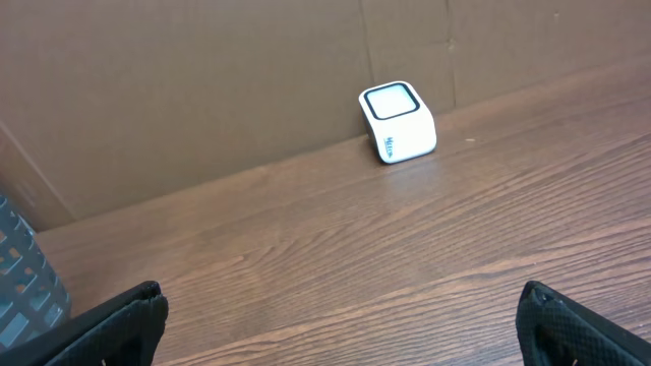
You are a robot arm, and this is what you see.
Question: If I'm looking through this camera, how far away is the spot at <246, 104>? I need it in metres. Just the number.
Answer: 0.594

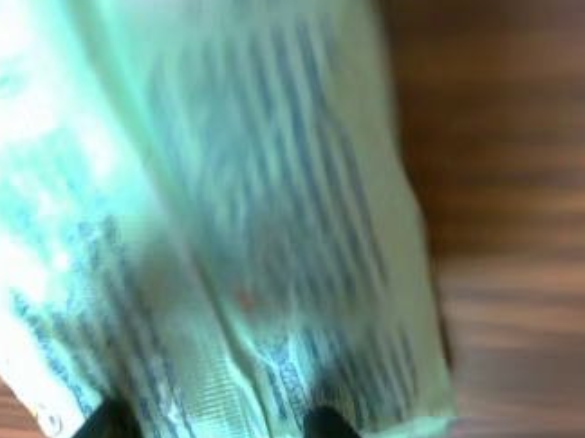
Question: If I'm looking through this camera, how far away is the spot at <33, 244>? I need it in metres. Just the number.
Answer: 0.100

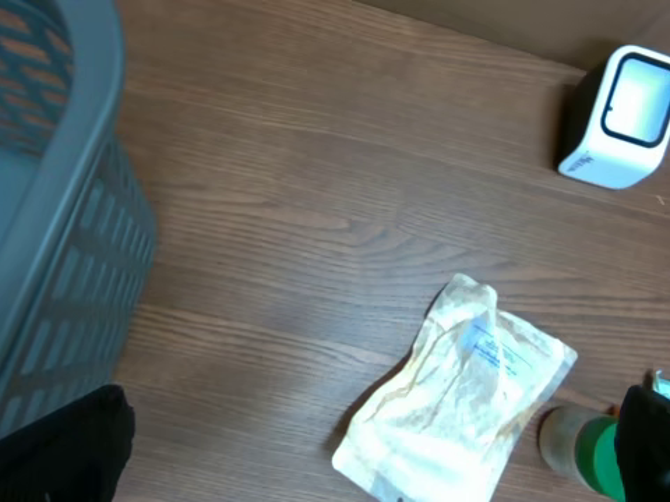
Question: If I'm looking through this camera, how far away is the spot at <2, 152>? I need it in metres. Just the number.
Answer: 0.414

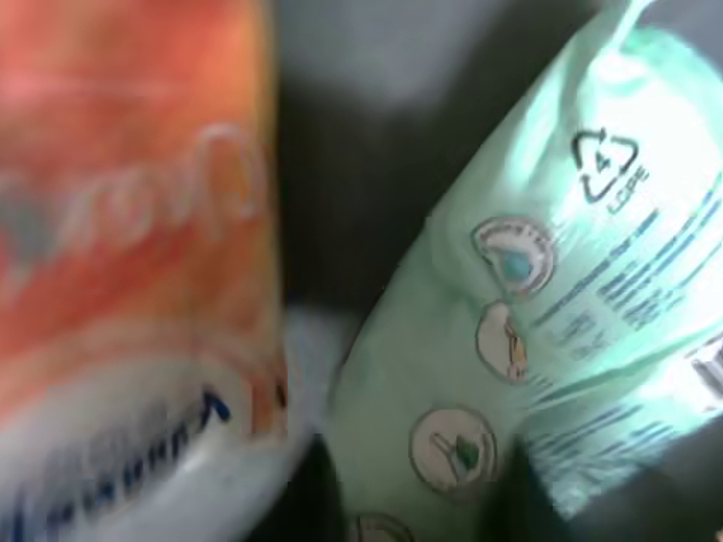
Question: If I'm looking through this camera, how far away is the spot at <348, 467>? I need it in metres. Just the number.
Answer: 0.081

